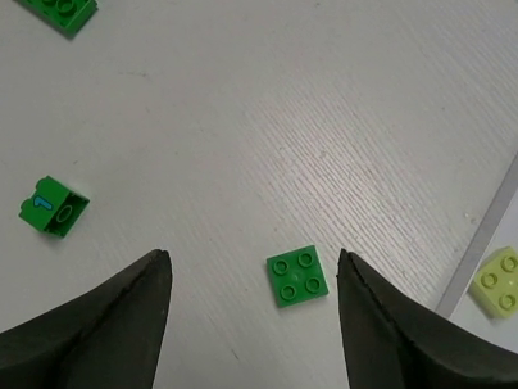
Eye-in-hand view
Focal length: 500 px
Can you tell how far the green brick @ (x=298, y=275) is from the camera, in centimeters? 30.9 centimeters
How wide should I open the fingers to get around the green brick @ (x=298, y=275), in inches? 1.2 inches
